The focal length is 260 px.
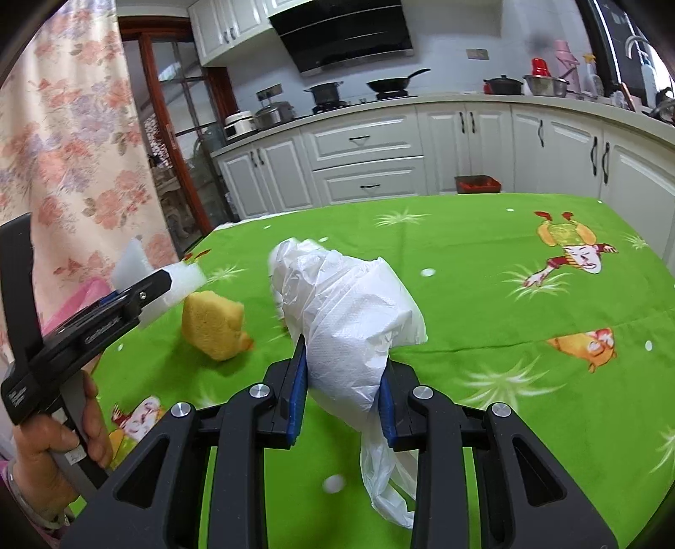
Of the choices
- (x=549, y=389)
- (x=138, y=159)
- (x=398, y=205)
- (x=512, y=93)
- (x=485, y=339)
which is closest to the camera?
(x=549, y=389)

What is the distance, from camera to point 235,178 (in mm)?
1820

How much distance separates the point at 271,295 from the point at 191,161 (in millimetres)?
2110

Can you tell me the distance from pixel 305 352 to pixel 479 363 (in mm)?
121

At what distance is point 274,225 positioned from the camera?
0.445 m

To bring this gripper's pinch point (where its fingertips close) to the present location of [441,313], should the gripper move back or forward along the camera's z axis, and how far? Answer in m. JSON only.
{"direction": "forward", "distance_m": 0.067}

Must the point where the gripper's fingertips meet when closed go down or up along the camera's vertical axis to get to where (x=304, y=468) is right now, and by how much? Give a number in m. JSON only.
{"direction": "down", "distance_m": 0.077}

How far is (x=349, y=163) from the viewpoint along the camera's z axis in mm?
1543

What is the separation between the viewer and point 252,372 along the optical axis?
19.5 centimetres

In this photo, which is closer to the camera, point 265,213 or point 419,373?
point 419,373

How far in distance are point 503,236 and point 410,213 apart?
137 mm

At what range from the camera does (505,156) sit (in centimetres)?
120.6

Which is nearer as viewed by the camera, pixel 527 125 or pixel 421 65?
pixel 527 125

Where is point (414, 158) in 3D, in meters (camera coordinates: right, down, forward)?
(0.456, -0.729, 1.411)

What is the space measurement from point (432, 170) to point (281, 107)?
4.046ft

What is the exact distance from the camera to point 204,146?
1.840 meters

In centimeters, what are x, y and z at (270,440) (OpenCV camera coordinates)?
(-2.0, 4.6, 6.3)

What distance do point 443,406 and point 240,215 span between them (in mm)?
2226

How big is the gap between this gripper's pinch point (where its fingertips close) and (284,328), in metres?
0.112

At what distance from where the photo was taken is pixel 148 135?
1.345m

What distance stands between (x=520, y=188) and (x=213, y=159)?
2334 mm

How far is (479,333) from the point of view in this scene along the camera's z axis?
0.560 feet

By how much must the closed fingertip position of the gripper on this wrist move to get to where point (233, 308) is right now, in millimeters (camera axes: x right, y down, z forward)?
(-86, -13, 68)

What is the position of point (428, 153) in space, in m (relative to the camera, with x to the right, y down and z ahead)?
(0.537, -0.754, 1.363)

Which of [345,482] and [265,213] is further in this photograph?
[265,213]

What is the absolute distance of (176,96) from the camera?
56.26 inches

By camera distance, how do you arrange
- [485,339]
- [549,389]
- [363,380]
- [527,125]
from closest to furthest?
1. [363,380]
2. [549,389]
3. [485,339]
4. [527,125]
